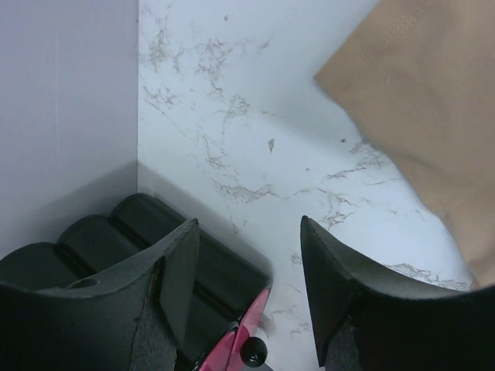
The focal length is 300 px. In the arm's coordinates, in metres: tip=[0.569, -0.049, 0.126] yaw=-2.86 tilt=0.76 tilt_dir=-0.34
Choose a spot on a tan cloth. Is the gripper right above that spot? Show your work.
Tan cloth: pixel (411, 75)
Going straight down, the gripper lands at: (337, 160)
Error right in the picture ≈ 0.038 m
Error up in the picture ≈ 0.062 m
Picture right, in the arm's axes = (cos(yaw), sin(yaw)) = (cos(-2.86), sin(-2.86)) = (-0.961, -0.278)
Picture up, in the arm's axes = (-sin(yaw), cos(yaw)) = (0.278, -0.961)
Move = error right · picture right + error up · picture up = 0.038 · (-0.961, -0.278) + 0.062 · (0.278, -0.961) = (-0.019, -0.070) m
Goal = tip + move = (0.569, -0.049) + (-0.019, -0.070) = (0.550, -0.119) m
Distance to move = √((-0.019)² + (-0.070)²) = 0.073 m
Lined up (within 0.02 m)? 0.073 ≥ 0.02, so no
